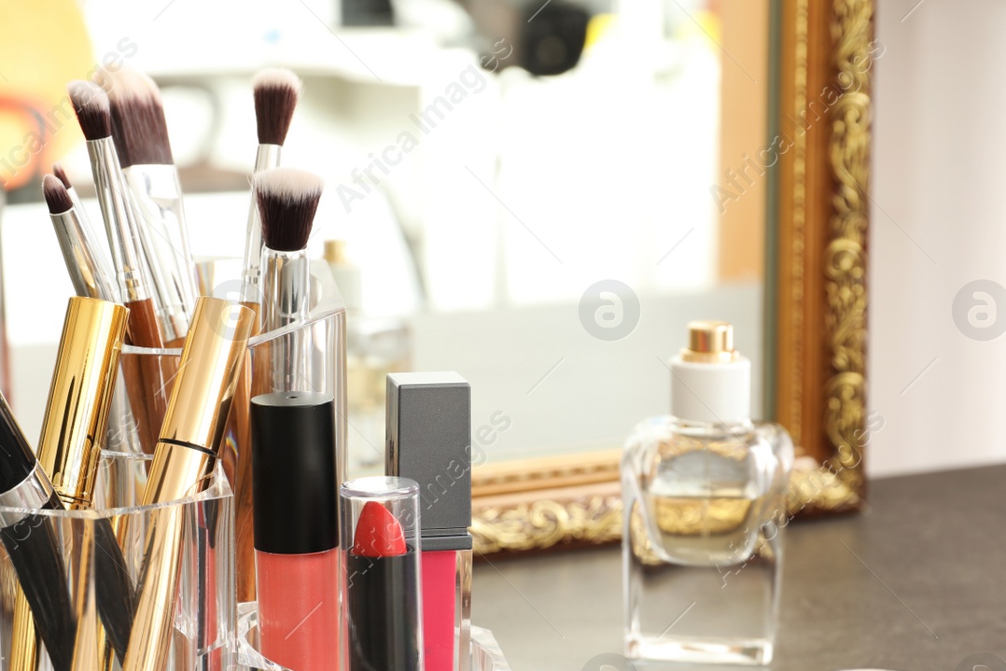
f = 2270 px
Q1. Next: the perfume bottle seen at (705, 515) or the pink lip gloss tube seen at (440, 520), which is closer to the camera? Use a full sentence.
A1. Looking at the perfume bottle seen at (705, 515) and the pink lip gloss tube seen at (440, 520), the camera sits closer to the pink lip gloss tube.

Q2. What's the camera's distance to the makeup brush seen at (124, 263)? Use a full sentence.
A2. The makeup brush seen at (124, 263) lies at roughly 22.1 inches from the camera.

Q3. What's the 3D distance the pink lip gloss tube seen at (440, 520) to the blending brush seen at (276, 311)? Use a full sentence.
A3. The 3D distance between the pink lip gloss tube seen at (440, 520) and the blending brush seen at (276, 311) comes to 2.6 inches.

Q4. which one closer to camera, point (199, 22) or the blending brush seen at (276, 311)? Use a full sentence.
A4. Between point (199, 22) and the blending brush seen at (276, 311), the one more in the foreground is the blending brush seen at (276, 311).

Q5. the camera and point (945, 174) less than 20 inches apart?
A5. no

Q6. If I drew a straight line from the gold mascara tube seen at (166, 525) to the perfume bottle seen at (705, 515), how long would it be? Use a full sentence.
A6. The gold mascara tube seen at (166, 525) and the perfume bottle seen at (705, 515) sit about 8.5 inches from each other.

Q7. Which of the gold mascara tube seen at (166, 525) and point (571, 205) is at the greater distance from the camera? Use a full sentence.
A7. In this photo, of the gold mascara tube seen at (166, 525) and point (571, 205), the more distant one is point (571, 205).

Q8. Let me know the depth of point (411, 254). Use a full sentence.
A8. In this image, the depth of point (411, 254) is roughly 30.9 inches.

